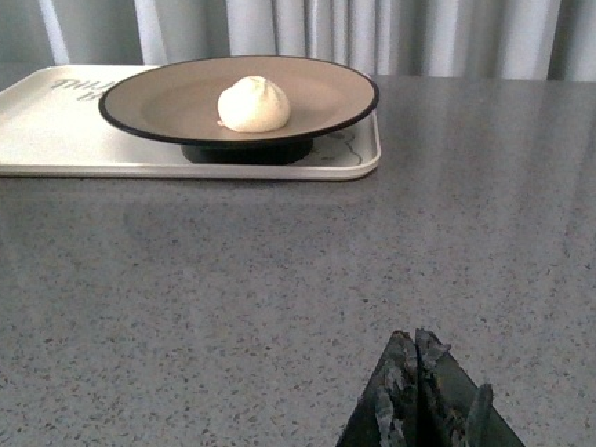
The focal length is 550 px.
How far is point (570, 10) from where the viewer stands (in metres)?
0.643

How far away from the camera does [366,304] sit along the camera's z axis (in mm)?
303

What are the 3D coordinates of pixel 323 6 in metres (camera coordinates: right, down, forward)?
(0.031, -0.258, 0.650)

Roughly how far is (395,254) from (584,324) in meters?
0.117

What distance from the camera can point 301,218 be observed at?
0.387 meters

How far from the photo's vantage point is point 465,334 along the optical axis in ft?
0.913

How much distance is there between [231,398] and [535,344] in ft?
0.502

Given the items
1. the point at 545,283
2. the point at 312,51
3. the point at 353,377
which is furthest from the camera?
the point at 312,51

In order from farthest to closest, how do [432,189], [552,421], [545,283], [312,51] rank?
1. [312,51]
2. [432,189]
3. [545,283]
4. [552,421]

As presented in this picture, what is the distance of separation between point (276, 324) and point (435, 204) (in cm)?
16.7

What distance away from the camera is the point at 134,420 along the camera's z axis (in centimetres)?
24.4

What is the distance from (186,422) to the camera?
241mm

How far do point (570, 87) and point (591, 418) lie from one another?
0.519 m

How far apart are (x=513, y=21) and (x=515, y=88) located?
0.091 meters

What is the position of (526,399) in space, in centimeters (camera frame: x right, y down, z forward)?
(10.3, 8.0, 24.0)

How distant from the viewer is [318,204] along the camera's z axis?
0.402 m

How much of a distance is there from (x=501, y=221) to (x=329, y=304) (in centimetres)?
15.1

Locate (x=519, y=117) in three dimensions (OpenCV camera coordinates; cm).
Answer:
(23.1, -11.0, 55.2)

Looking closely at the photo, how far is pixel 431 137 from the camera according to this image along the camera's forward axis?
51.1cm

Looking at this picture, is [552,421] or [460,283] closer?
[552,421]

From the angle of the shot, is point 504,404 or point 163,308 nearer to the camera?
point 504,404

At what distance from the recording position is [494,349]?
0.877 feet
